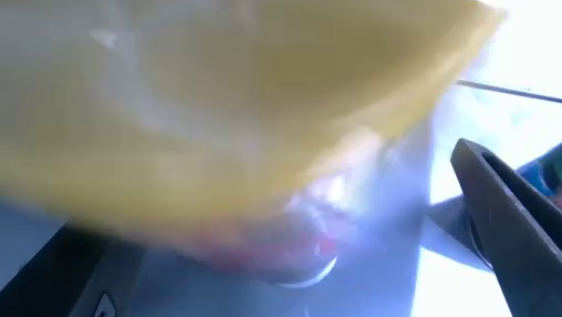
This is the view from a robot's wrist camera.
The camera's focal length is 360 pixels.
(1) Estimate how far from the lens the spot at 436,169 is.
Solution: 9.1 in
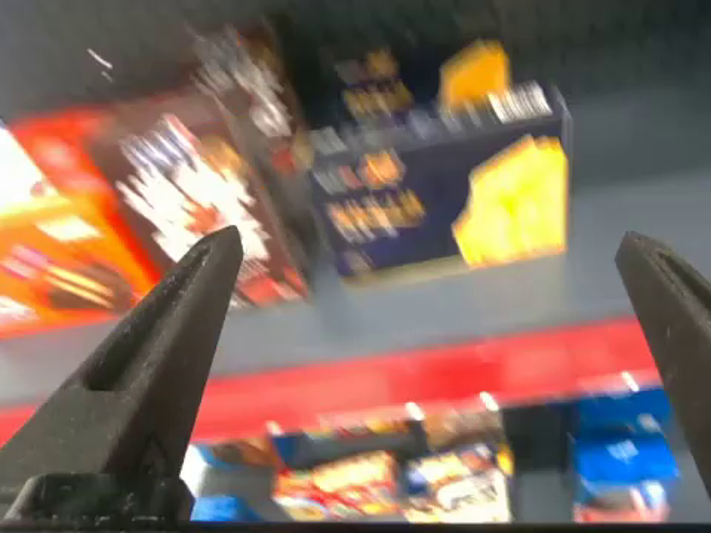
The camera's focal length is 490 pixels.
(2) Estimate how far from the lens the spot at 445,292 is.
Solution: 12.3 in
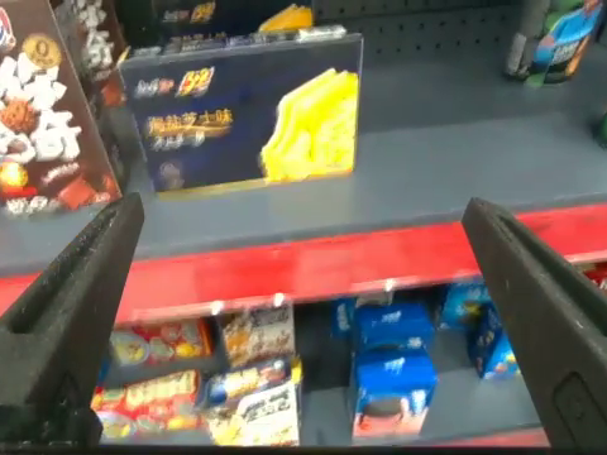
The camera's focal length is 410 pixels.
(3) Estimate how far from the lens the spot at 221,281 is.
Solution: 10.7 in
